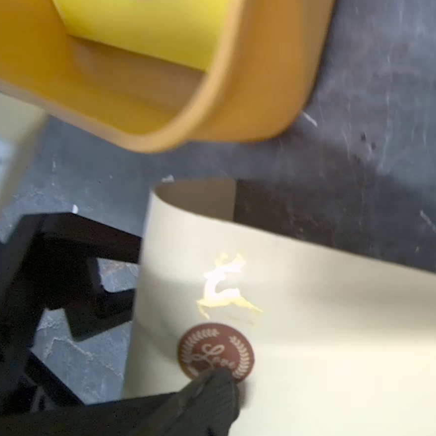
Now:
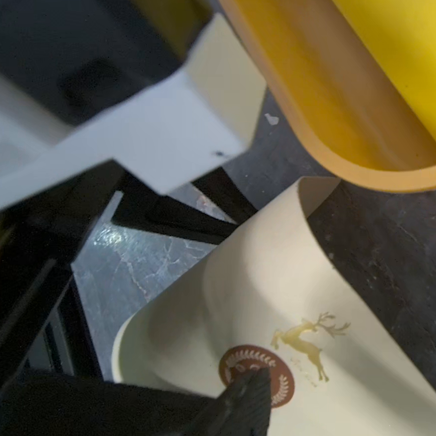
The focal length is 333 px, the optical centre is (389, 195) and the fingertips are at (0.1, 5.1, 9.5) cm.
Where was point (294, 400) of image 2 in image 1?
[256, 354]
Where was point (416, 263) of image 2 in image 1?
[321, 192]
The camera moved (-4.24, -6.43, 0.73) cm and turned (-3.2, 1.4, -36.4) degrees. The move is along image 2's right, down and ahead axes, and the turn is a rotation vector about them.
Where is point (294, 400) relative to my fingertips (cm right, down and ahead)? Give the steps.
Same point in image 1: (256, 354)
Lens distortion: small
With the camera's turn undone = (256, 354) rotated by (3.2, -1.4, 36.4) degrees = (186, 224)
Parallax in y = 224 − 400 = -176 px
Pixels from centre = 224 − 195 = 29 px
Depth = (focal length × move down − pixels from centre × move ahead) ÷ parallax = (333 × (-6.43) − 29 × 0.73) ÷ (-176) = (-2141.19 − 21.17) ÷ (-176) = -2162.36 ÷ (-176) = 12.3 cm
Right of the camera ≈ -3.5 cm
Down from the camera ≈ 7.1 cm
From the fingertips = (right, down, depth) − fingertips = (-3.5, 7.1, 12.3) − (0.1, 5.1, 9.5) = (-3.6, 2.0, 2.8) cm
Between the fingers? no
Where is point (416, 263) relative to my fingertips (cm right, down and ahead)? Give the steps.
Same point in image 1: (321, 192)
Lens distortion: small
With the camera's turn undone = (321, 192) rotated by (3.2, -1.4, 36.4) degrees = (334, 132)
Parallax in y = 132 − 263 = -131 px
Pixels from centre = 132 − 195 = -63 px
Depth = (focal length × move down − pixels from centre × move ahead) ÷ parallax = (333 × (-6.43) − (-63) × 0.73) ÷ (-131) = (-2141.19 − (-45.99)) ÷ (-131) = -2095.2 ÷ (-131) = 16.0 cm
Right of the camera ≈ 1.3 cm
Down from the camera ≈ 3.0 cm
From the fingertips = (right, down, depth) − fingertips = (1.3, 3.0, 16.0) − (0.1, 5.1, 9.5) = (1.2, -2.1, 6.5) cm
Between the fingers? no
